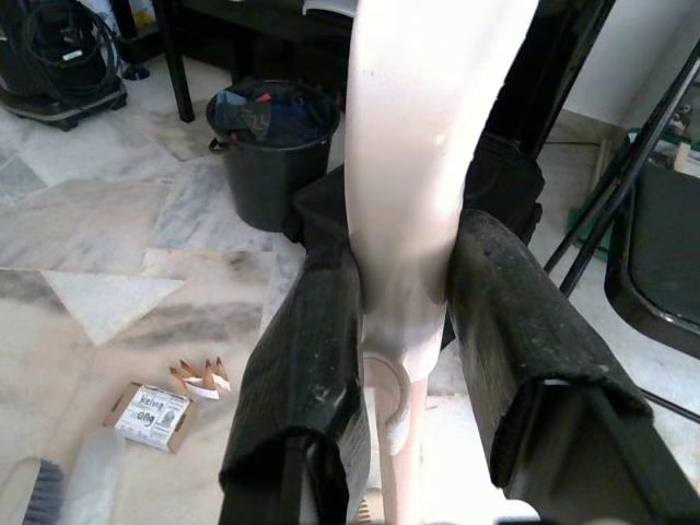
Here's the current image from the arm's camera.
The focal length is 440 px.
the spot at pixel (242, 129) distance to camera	89.8 centimeters
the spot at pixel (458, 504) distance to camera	71.0 centimeters
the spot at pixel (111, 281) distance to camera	93.7 centimeters
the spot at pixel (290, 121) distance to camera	92.1 centimeters
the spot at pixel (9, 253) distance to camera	96.6 centimeters
